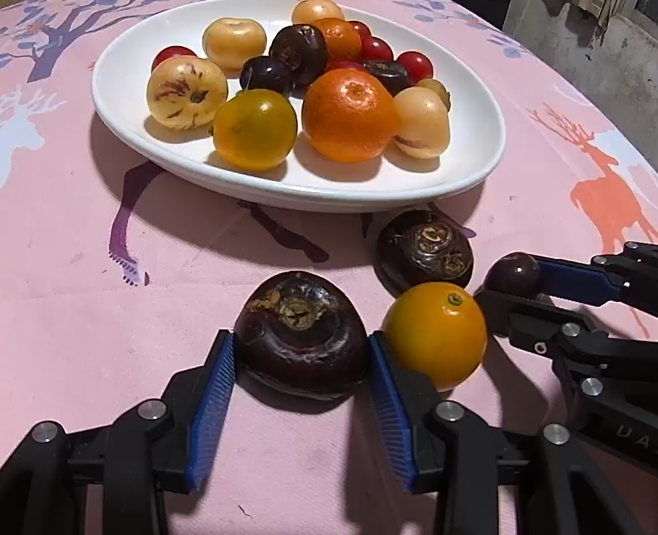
### How much farther away does the spot at pixel (512, 191) sit than the spot at pixel (213, 259)?
about 71 millimetres

### Which is closer to the camera if you compare the spot at pixel (127, 339) and the spot at pixel (439, 76)?
the spot at pixel (127, 339)

### What's the distance to the spot at pixel (19, 270) from the camera position?
about 117 millimetres

### Who's farther from the camera here, the spot at pixel (158, 472) or the spot at pixel (502, 2)?
the spot at pixel (502, 2)

### Using depth, how far is the spot at pixel (502, 2) from the spot at pixel (158, 472)?
about 1949 millimetres

